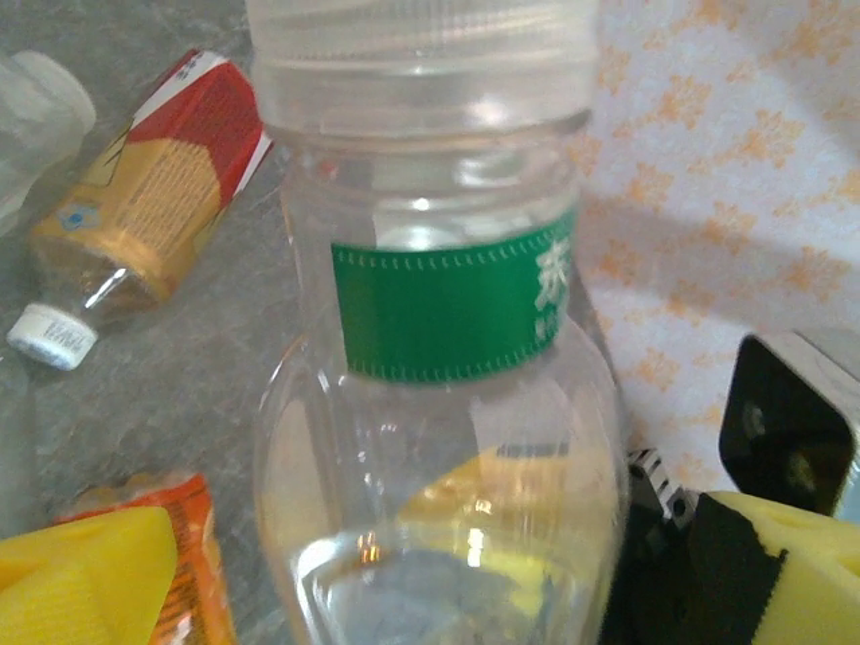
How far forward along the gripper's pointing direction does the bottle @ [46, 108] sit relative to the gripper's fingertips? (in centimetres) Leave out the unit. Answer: 18.9
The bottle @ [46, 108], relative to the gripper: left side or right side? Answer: left
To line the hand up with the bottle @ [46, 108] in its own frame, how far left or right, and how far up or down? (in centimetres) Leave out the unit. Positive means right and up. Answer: (-17.8, 5.6)
